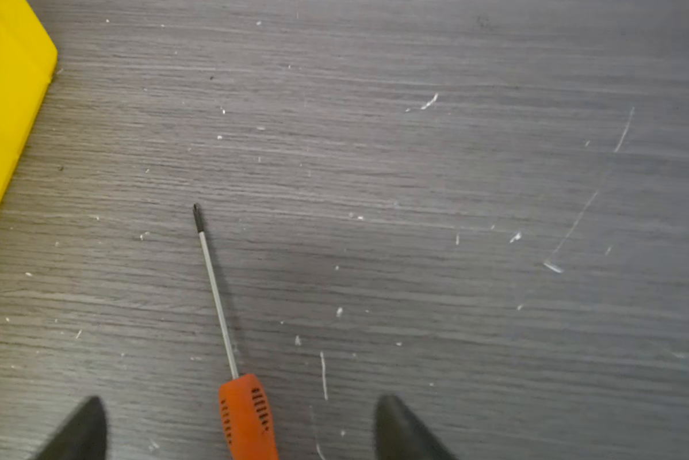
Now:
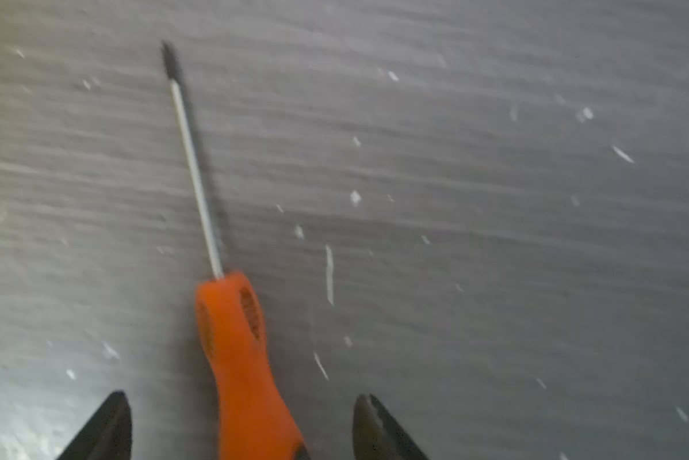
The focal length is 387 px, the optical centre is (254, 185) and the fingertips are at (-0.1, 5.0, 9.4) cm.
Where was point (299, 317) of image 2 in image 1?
[302, 412]
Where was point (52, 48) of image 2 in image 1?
[118, 212]
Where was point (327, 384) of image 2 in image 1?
out of view
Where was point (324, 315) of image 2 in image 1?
[321, 409]
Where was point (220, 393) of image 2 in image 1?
out of view
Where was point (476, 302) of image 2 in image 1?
[446, 395]
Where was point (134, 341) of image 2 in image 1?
[172, 434]
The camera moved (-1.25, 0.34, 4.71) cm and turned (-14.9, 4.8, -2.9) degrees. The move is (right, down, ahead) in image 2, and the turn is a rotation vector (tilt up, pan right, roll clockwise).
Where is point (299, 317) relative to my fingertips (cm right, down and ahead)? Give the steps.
Same point in image 1: (302, 412)
Lens distortion: small
With the camera's turn undone = (302, 412) rotated by (14.9, -4.8, 2.9) degrees = (258, 293)
Shift in x = 258 - 299 = -41 px
Pixels from centre = 258 - 254 = 4 px
Depth = (focal length × move right - pixels from centre × move ahead) / shift = (387 × (-1.25) - 4 × 4.71) / (-41) = (-483.75 - 18.84) / (-41) = -502.59 / (-41) = 12.3 cm
Right of the camera ≈ 1.4 cm
Down from the camera ≈ 3.9 cm
From the fingertips = (right, down, depth) - fingertips = (1.4, 3.9, 12.3) - (-0.1, 5.0, 9.4) = (1.5, -1.1, 2.9) cm
Between the fingers? no
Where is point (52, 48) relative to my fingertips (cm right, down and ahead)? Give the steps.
Same point in image 1: (118, 212)
Lens distortion: small, but non-square pixels can throw off triangulation
Depth by eye ≈ 12.3 cm
Right of the camera ≈ -6.4 cm
Down from the camera ≈ -4.1 cm
From the fingertips = (right, down, depth) - fingertips = (-6.4, -4.1, 12.3) - (-0.1, 5.0, 9.4) = (-6.3, -9.1, 2.9) cm
Between the fingers? no
